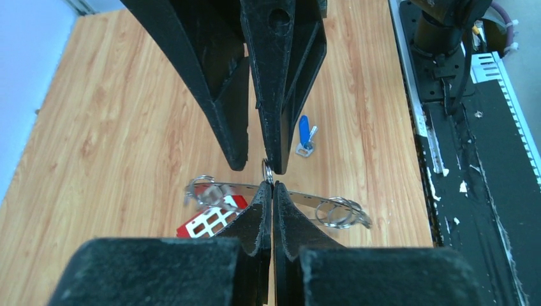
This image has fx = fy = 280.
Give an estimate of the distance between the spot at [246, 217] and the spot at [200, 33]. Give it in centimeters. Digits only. 7.9
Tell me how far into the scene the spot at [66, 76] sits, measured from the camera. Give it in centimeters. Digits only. 59.6
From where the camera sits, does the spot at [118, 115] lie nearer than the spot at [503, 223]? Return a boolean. False
